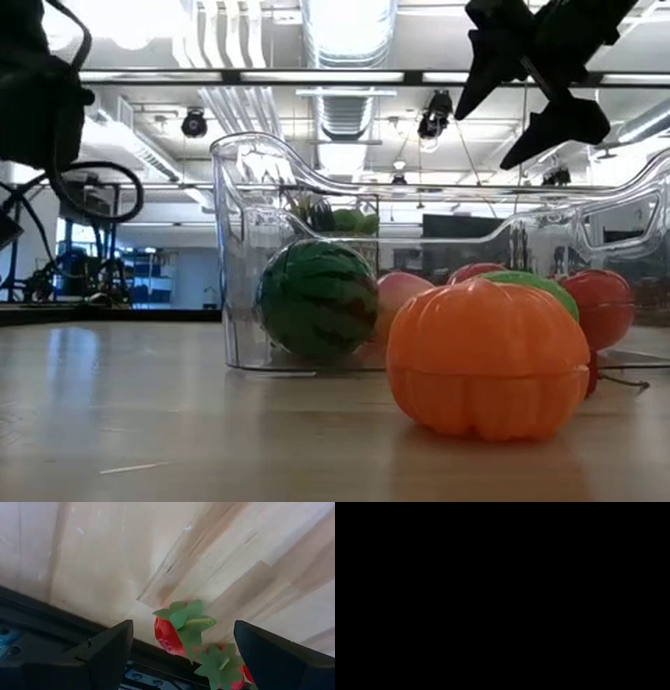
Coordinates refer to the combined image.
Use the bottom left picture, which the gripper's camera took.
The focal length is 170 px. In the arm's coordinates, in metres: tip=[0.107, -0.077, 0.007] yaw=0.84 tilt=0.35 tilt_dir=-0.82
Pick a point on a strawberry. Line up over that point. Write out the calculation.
Strawberry: pixel (169, 634)
Where the gripper would land: (184, 627)
Gap right in the image ≈ -0.010 m
Gap up in the image ≈ -0.005 m
Image right, in the arm's axes = (cos(yaw), sin(yaw)) = (cos(0.84), sin(0.84)) = (0.667, 0.745)
Image up, in the arm's axes = (-sin(yaw), cos(yaw)) = (-0.745, 0.667)
Move = gap right × image right + gap up × image up = -0.010 × (0.667, 0.745) + (-0.005) × (-0.745, 0.667) = (-0.003, -0.011) m
Goal = tip + move = (0.107, -0.077) + (-0.003, -0.011) = (0.104, -0.088) m
Length of the move = √((-0.003)² + (-0.011)²) = 0.011 m
Lined up to begin with (within 0.02 m)? 0.011 < 0.02, so yes
